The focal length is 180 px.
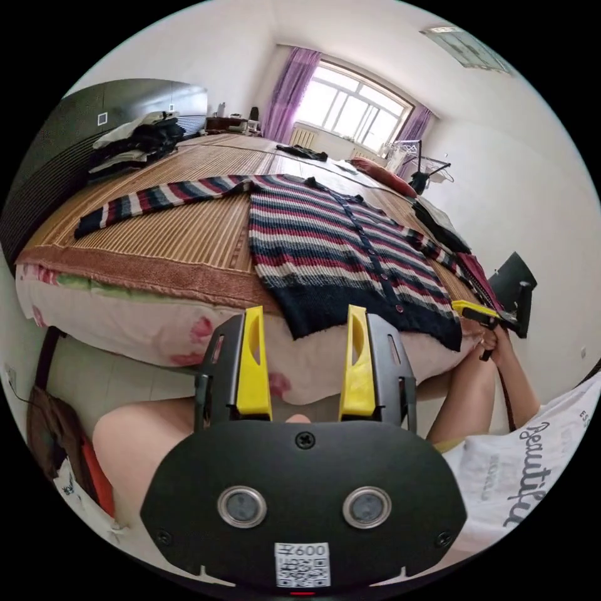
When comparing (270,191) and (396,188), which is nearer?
(270,191)

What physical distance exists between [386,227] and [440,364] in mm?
592

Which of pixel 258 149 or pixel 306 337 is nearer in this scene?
pixel 306 337

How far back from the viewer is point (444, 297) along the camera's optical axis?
0.503 meters

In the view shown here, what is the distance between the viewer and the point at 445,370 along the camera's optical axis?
470mm

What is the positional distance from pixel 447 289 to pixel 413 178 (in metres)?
3.287

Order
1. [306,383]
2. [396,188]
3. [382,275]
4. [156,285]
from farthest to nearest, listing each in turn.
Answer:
[396,188], [382,275], [306,383], [156,285]

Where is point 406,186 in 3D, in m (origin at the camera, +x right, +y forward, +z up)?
(1.126, 1.454, 1.280)

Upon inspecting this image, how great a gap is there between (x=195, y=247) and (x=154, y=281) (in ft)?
0.357

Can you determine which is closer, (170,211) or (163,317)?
(163,317)

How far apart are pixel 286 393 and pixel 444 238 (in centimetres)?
114.8

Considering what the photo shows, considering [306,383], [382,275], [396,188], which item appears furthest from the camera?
[396,188]

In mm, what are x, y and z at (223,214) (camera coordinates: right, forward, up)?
(-200, 383, 228)

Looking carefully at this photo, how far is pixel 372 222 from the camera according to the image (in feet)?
2.160

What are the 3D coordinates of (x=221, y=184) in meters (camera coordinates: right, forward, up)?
(-0.260, 0.450, 0.383)

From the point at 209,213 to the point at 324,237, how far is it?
0.304 m

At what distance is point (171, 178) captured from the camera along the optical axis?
411mm

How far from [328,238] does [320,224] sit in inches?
2.68

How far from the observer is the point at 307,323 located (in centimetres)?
28.2

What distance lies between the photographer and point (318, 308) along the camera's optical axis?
0.302 metres

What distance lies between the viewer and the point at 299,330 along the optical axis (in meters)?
0.273

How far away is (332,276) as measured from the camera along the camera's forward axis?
36.0 centimetres

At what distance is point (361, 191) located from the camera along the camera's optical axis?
3.016ft
